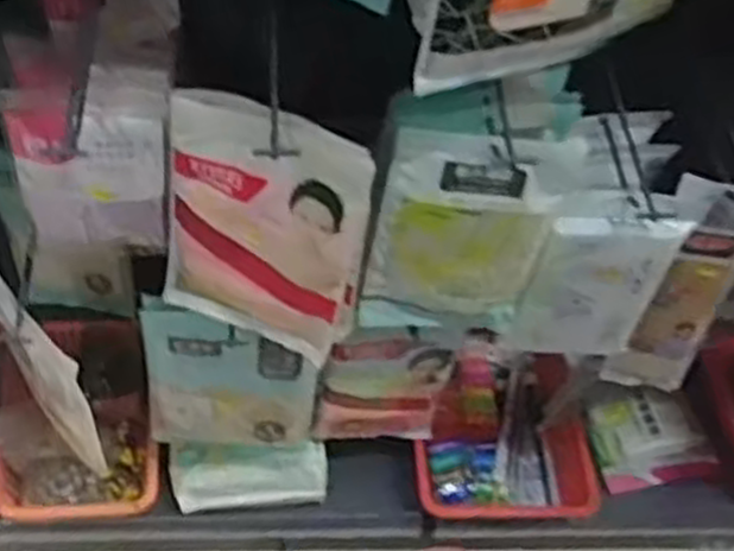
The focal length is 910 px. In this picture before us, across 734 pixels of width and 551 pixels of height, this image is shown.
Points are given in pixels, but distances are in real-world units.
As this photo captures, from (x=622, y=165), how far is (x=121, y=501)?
846 millimetres

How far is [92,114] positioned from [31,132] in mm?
69

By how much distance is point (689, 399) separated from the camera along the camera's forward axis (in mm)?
1518

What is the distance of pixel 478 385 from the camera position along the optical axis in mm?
1434

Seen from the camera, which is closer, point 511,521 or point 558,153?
point 558,153

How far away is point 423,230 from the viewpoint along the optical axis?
0.89 metres

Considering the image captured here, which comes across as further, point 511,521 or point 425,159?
point 511,521

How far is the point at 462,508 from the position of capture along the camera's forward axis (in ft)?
4.53

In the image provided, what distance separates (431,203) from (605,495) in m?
0.80

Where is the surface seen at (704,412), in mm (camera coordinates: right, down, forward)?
(515, 208, 1501)

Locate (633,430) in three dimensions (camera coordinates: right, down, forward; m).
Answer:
(0.408, 0.238, 1.502)

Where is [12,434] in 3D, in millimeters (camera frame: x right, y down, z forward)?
(-509, 227, 1277)

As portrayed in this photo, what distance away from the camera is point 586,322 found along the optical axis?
3.325 feet

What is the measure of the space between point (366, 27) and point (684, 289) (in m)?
0.47

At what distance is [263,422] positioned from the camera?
1196 mm

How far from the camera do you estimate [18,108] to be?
0.80 m

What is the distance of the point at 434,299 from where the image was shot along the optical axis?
38.17 inches

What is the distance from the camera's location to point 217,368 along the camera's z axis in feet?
3.66

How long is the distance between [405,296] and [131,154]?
0.32 m

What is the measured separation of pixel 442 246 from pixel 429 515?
24.82 inches
